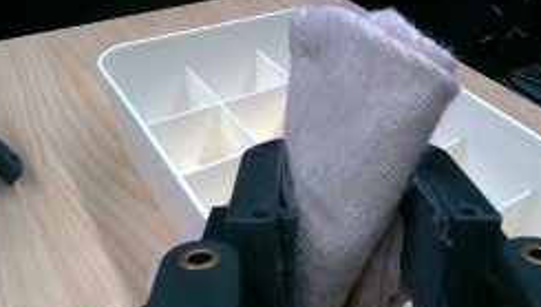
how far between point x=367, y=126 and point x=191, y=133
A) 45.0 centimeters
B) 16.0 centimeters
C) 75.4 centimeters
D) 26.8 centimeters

D)

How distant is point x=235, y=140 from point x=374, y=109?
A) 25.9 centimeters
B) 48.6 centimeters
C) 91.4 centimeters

A)

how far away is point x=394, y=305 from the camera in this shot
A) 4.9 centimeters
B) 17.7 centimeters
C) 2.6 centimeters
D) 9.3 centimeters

D)

